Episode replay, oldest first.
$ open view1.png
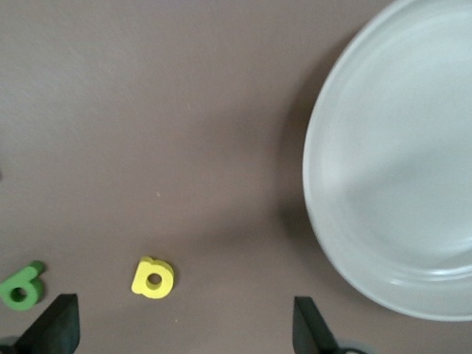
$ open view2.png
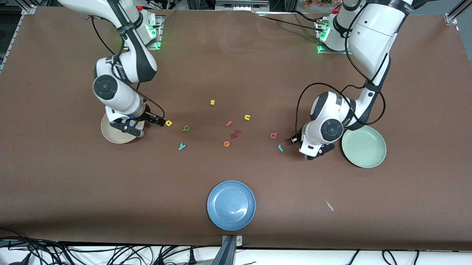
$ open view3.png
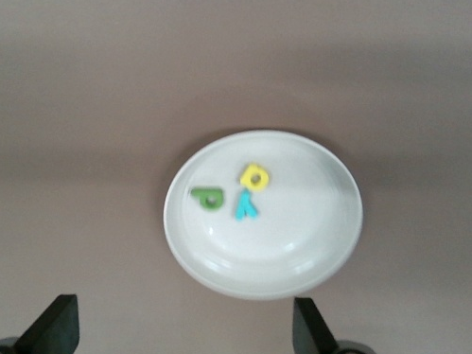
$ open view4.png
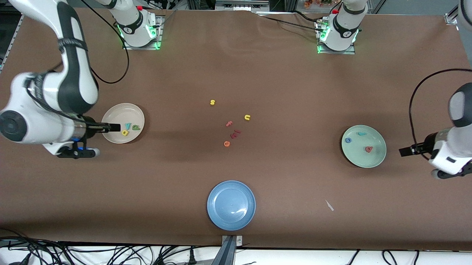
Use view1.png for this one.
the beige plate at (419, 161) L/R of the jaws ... right
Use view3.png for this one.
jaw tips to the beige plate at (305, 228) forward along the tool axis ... 0.226 m
